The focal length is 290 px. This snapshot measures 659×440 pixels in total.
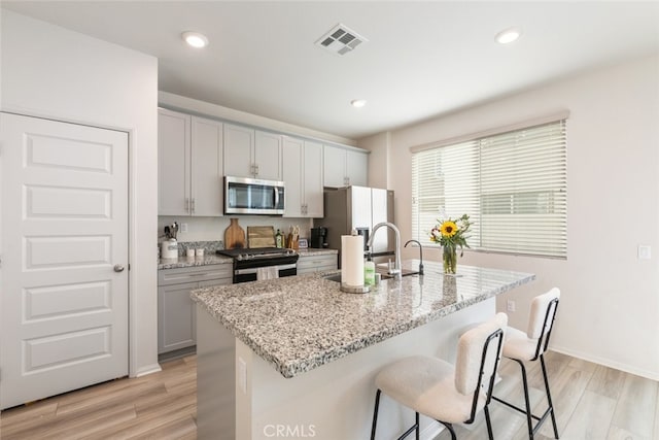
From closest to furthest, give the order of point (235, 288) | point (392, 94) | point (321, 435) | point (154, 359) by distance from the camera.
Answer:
1. point (321, 435)
2. point (235, 288)
3. point (154, 359)
4. point (392, 94)

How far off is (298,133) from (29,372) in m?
3.64

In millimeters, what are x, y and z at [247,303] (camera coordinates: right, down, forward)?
(-377, 384, 1355)

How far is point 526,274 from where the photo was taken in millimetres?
2145

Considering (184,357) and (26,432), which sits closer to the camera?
(26,432)

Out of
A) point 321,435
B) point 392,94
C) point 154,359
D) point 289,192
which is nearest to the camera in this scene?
point 321,435

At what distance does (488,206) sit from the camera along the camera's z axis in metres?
3.49

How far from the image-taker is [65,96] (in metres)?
2.13

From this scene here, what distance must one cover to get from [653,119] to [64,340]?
4.95 m

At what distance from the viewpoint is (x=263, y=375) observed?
104 cm

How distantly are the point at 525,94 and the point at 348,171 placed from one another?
2.37 m

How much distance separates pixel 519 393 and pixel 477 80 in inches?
108

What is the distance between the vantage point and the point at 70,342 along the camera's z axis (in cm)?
218

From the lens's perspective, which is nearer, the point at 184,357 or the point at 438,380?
the point at 438,380

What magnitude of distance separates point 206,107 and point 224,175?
2.87ft

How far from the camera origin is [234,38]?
223 centimetres

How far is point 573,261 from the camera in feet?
9.37

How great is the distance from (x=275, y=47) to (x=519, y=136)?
2713 millimetres

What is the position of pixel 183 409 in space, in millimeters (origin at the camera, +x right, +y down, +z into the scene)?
(-995, 1294, 2010)

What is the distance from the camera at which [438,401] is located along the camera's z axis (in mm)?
1164

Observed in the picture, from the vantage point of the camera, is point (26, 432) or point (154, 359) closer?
point (26, 432)

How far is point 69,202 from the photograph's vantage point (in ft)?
7.09

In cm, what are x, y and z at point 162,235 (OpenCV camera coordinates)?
(-180, 17, 317)
